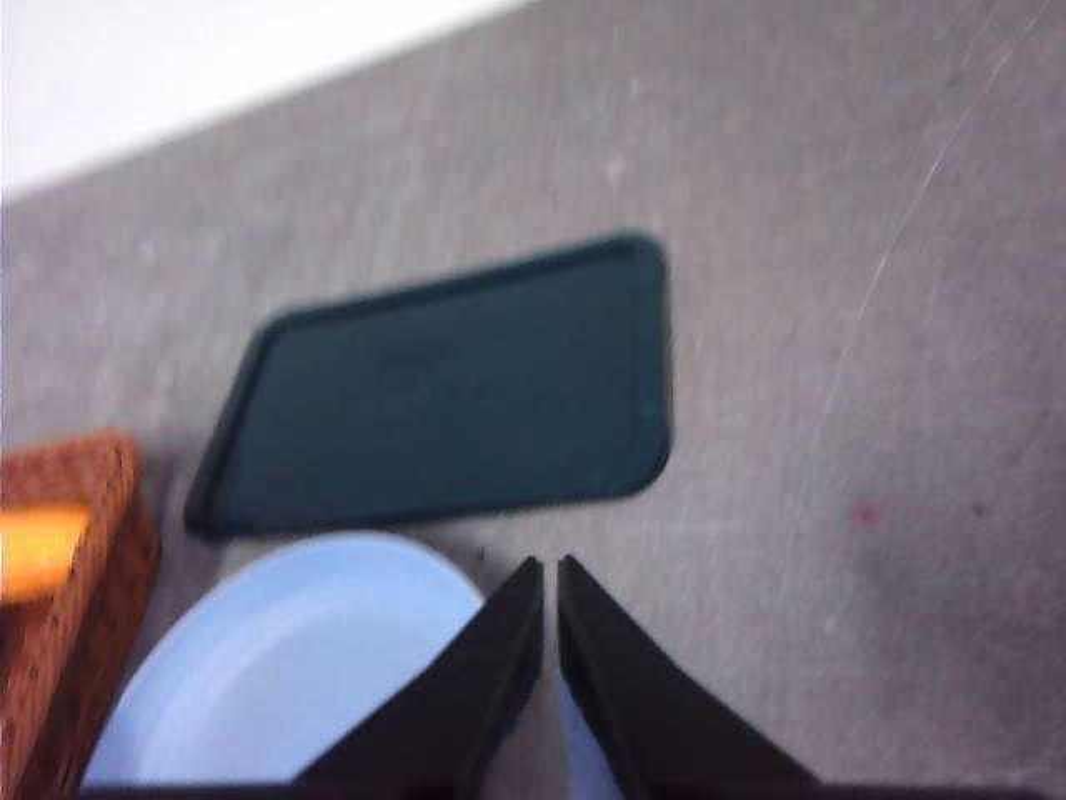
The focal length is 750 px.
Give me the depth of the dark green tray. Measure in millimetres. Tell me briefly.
373 mm.
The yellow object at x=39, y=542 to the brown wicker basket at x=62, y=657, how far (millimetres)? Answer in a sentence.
I get 86 mm.
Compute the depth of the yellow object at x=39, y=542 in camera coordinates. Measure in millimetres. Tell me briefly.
378 mm.
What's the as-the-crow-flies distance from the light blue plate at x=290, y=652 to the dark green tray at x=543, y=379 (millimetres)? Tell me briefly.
172 mm
